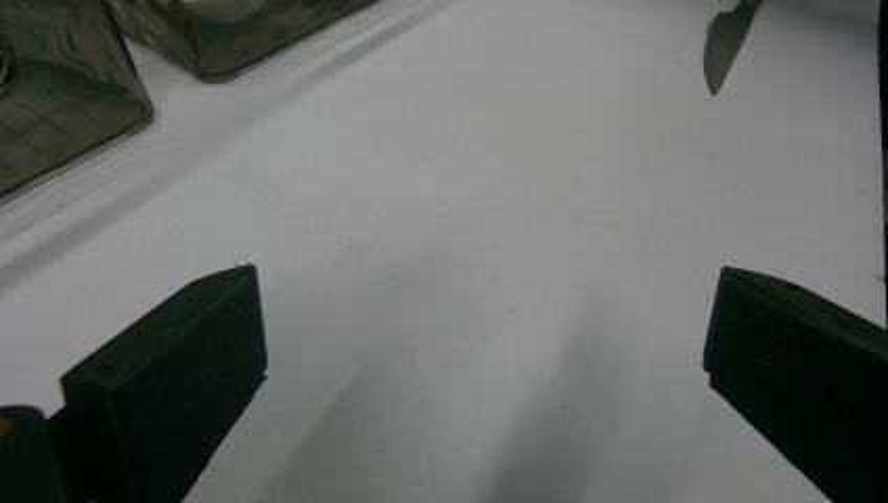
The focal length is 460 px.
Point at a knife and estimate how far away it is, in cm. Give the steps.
Location: (729, 26)
Endpoints: (708, 33), (738, 48)
Apparent size = √((738 - 708)² + (48 - 33)²) = 34 px
Physical size ≈ 2.0 cm
Distance from the camera = focal length · physical size / apparent size = 460 · 2.0 / 34 = 27.1 cm
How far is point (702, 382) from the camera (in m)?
0.14
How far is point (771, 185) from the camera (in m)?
0.20
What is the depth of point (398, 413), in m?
0.12
